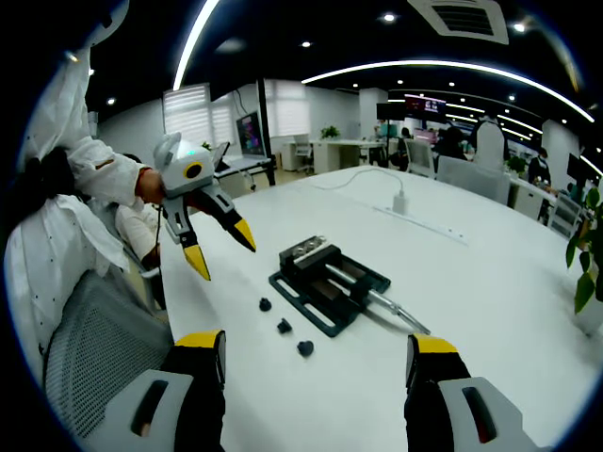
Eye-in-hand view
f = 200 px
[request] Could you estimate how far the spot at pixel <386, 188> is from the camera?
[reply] About 742 mm
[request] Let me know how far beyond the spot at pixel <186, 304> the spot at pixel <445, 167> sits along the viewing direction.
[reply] About 594 mm
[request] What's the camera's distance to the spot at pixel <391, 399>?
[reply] About 146 mm
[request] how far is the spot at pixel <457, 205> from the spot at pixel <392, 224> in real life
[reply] About 368 mm
